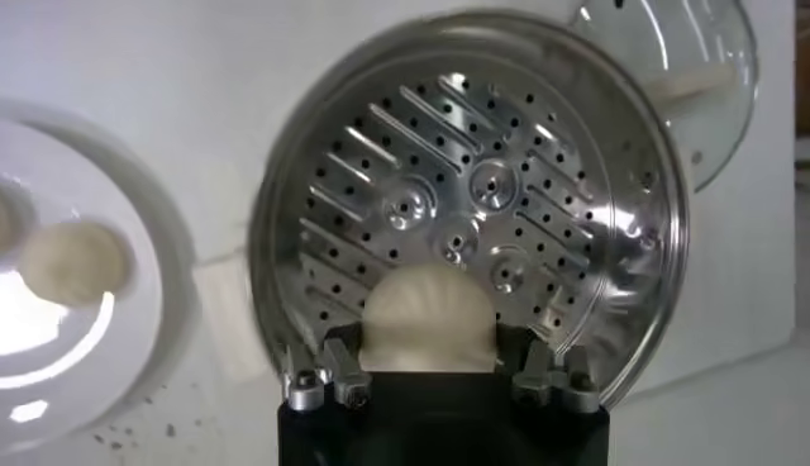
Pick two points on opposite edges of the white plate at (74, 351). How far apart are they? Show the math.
True size ≈ 27.4 cm
Edges: (80, 426), (81, 155)
Size in the image = √((81 - 80)² + (426 - 155)²) = 271 px
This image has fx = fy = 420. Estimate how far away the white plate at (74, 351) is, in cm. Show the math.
Depth = focal length × true size / size in the image = 420 × 27.4 / 271 = 42.5 cm
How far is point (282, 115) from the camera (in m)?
0.425
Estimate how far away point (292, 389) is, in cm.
14.1
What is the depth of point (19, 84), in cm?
37.5
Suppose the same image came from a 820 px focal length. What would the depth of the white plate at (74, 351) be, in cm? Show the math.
Depth = focal length × true size / size in the image = 820 × 27.4 / 271 = 82.9 cm
